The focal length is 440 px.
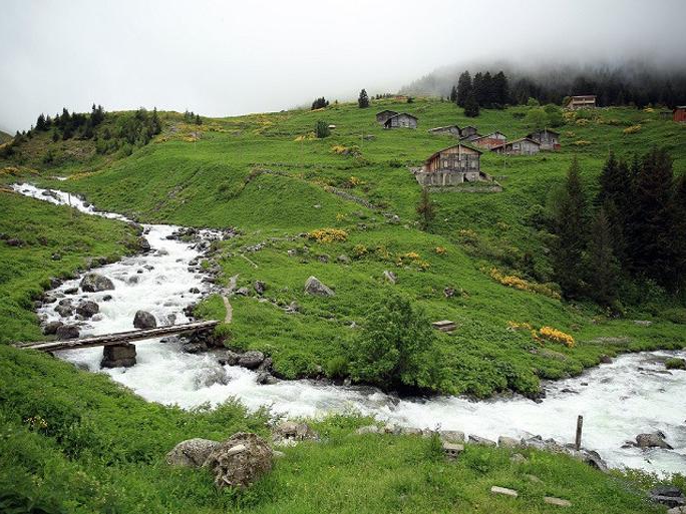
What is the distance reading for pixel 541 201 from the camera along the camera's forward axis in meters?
64.7

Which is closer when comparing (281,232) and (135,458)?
(135,458)

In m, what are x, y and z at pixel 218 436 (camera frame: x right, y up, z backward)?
(-4.56, -6.57, -16.16)

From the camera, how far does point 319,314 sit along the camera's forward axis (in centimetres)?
3242

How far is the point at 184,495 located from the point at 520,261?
44549mm

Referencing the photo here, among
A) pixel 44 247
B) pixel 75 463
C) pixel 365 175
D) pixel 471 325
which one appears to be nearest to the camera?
pixel 75 463

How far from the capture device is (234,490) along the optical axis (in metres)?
12.2

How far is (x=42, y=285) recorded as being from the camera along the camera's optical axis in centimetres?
3319

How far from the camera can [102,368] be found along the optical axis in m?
24.5

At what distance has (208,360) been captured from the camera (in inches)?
1038

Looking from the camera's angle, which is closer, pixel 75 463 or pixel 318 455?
pixel 75 463

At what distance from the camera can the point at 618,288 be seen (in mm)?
47309

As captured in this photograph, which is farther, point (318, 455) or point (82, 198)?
point (82, 198)

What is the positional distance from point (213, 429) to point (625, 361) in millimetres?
31006

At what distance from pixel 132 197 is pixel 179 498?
74.6 meters

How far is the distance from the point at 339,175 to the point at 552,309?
138ft

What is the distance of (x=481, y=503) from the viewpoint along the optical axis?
12.5 meters

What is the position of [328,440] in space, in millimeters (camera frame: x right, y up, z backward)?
(-544, -6975, -16690)

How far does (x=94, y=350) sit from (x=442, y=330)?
22.7 m

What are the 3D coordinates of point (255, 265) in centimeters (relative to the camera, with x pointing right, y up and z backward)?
(-804, -73, -4051)

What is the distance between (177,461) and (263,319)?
1696 cm

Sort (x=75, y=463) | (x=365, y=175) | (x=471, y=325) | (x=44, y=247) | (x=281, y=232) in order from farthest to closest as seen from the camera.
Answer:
(x=365, y=175)
(x=281, y=232)
(x=44, y=247)
(x=471, y=325)
(x=75, y=463)

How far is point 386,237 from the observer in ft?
161
